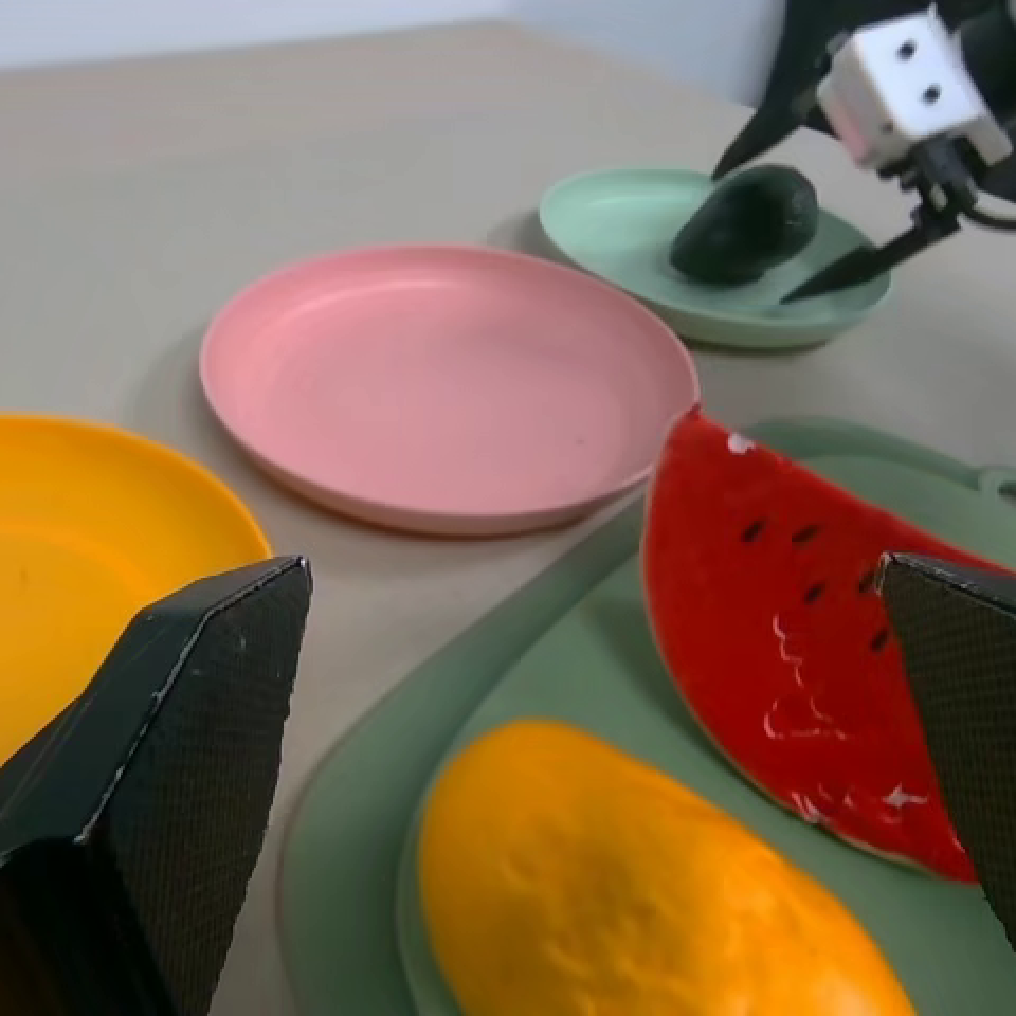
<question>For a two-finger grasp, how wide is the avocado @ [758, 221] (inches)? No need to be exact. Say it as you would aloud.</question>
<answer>two inches</answer>
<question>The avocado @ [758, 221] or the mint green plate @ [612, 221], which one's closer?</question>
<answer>the avocado</answer>
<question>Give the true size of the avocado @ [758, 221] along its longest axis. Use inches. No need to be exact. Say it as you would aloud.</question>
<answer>three inches</answer>
